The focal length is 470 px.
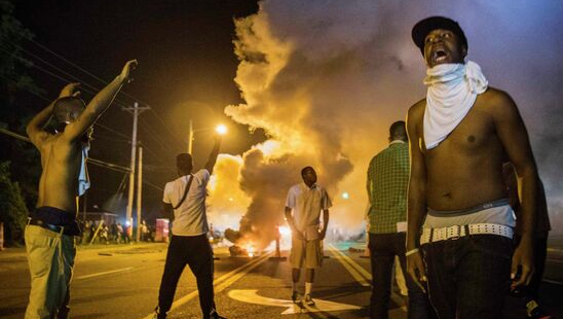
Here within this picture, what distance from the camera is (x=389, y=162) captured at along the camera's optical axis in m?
4.47

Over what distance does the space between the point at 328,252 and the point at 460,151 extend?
20.7 metres

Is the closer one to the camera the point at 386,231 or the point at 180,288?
the point at 386,231

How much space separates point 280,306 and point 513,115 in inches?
193

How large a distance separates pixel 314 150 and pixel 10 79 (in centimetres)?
1799

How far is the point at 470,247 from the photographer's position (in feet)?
7.42

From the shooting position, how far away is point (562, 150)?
28.8m

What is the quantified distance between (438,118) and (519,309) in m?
5.24

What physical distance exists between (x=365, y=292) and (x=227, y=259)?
9319 mm

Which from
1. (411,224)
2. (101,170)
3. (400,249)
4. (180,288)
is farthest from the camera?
(101,170)

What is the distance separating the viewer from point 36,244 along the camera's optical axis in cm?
302

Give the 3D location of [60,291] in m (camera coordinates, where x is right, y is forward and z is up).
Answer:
(-1.44, 3.07, -0.86)

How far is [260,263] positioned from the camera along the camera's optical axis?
1400 cm

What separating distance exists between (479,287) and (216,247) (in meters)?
30.0

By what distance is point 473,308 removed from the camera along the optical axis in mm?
2181

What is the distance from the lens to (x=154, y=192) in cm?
6494

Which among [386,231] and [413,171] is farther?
[386,231]

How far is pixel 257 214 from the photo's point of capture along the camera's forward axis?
84.8 feet

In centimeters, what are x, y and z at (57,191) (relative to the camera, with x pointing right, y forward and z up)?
(-151, 319, -22)

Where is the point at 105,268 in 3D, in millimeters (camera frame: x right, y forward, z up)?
(-4647, 12447, -2861)

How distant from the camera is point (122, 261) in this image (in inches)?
597

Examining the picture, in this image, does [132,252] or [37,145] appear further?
[132,252]

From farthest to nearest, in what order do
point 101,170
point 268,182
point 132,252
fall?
point 101,170 → point 268,182 → point 132,252
